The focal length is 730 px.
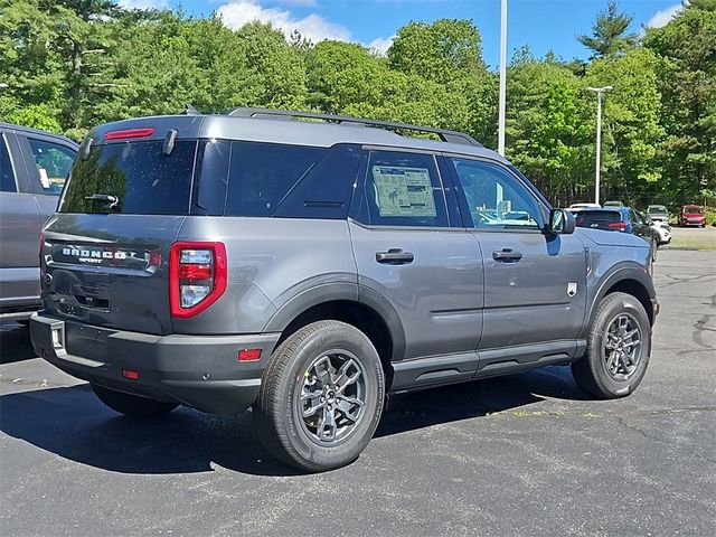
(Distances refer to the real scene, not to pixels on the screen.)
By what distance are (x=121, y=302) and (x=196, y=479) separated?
1.07 meters

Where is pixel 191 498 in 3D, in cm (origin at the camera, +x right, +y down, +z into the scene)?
(-86, 119, 378)

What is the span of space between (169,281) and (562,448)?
8.79ft

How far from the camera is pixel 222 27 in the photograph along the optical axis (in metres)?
52.4

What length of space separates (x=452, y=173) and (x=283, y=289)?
164 centimetres

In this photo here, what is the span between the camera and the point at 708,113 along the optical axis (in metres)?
49.6

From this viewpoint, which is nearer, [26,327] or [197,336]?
[197,336]

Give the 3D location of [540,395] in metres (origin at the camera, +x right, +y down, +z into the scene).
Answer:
(1.52, 1.06, 6.10)

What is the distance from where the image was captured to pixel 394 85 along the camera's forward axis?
176ft

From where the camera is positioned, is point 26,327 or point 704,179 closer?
point 26,327

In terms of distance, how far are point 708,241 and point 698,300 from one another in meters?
22.9

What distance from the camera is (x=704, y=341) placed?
849cm

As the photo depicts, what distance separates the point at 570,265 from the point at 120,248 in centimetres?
321

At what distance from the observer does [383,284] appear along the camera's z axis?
4344 mm

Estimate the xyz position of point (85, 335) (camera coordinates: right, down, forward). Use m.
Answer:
(-1.54, 0.38, 4.13)

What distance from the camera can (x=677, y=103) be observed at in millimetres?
51844

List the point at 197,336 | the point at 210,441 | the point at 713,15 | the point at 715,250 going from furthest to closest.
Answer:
the point at 713,15 → the point at 715,250 → the point at 210,441 → the point at 197,336

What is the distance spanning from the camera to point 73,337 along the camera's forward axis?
4211mm

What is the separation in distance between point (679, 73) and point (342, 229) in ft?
178

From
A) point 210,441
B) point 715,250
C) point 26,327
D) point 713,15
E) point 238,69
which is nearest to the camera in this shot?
point 210,441

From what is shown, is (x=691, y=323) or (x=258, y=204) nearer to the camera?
(x=258, y=204)

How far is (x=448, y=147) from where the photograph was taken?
507 centimetres

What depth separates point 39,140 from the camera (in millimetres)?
7098
